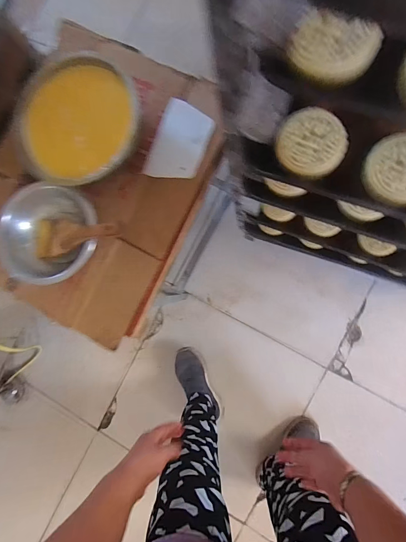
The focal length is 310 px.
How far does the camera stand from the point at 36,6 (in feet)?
4.68

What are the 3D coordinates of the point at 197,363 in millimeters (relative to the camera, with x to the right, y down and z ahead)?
(-18, 310, 1043)

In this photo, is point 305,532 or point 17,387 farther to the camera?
point 17,387

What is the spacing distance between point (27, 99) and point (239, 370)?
38.06 inches

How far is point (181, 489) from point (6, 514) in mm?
1037

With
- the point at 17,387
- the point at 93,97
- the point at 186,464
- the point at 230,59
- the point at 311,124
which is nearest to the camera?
the point at 230,59

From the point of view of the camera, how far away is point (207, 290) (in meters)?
1.10

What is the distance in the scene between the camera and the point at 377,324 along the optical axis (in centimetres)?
101.7

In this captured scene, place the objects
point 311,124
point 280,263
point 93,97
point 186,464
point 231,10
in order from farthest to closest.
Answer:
1. point 280,263
2. point 186,464
3. point 93,97
4. point 311,124
5. point 231,10

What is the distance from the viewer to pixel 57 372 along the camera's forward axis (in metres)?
1.15

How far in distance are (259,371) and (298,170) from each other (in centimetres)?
89.0

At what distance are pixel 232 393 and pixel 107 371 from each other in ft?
1.50

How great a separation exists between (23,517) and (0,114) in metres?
1.38

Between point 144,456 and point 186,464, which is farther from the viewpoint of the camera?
point 186,464

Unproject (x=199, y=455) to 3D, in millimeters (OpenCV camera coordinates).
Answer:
(-9, 435, 734)

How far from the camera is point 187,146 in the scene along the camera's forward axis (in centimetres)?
58.4

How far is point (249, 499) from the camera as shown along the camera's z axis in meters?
1.06

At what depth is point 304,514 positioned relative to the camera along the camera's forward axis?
61.1 centimetres

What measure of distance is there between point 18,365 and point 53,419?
239mm

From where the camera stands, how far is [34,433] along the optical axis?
1179 mm

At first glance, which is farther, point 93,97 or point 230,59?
point 93,97

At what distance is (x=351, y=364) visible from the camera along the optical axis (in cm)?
102.7

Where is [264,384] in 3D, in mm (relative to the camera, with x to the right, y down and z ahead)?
(214, 395, 1087)
